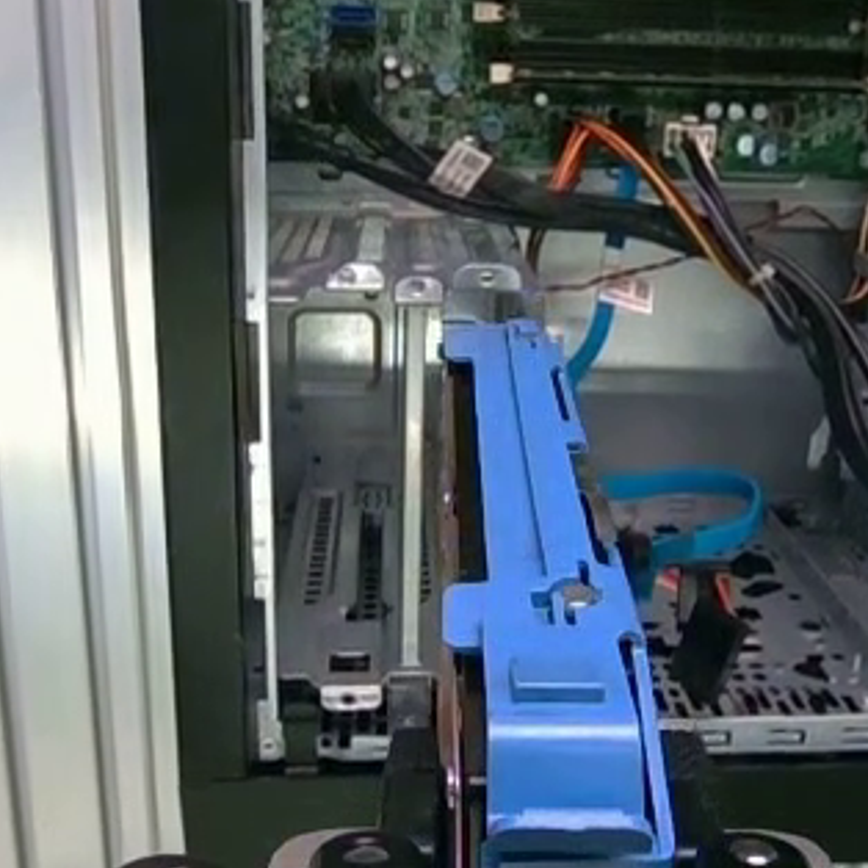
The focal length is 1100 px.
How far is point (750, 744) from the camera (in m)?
0.318
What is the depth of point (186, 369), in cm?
26.9
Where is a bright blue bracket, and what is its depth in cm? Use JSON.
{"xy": [576, 852], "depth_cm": 11.9}
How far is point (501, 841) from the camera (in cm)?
11.9
